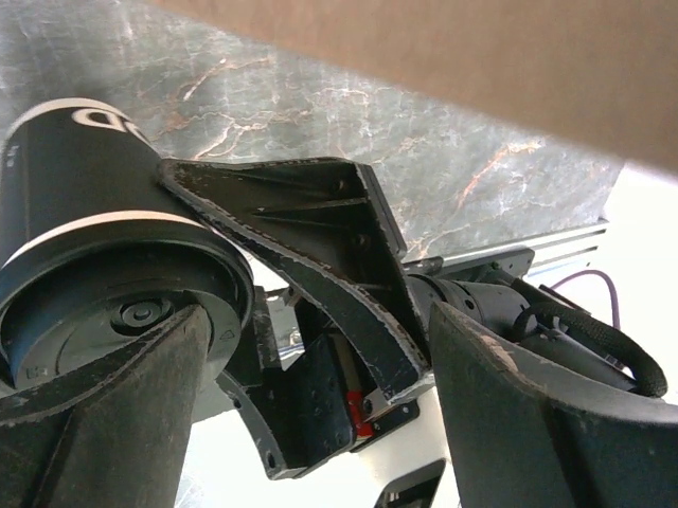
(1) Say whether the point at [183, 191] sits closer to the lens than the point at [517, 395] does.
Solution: nope
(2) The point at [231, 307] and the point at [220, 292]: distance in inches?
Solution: 0.3
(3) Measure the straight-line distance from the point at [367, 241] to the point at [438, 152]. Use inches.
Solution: 9.8
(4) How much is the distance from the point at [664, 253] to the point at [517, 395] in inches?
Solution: 28.6
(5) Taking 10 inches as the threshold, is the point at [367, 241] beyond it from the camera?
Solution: nope
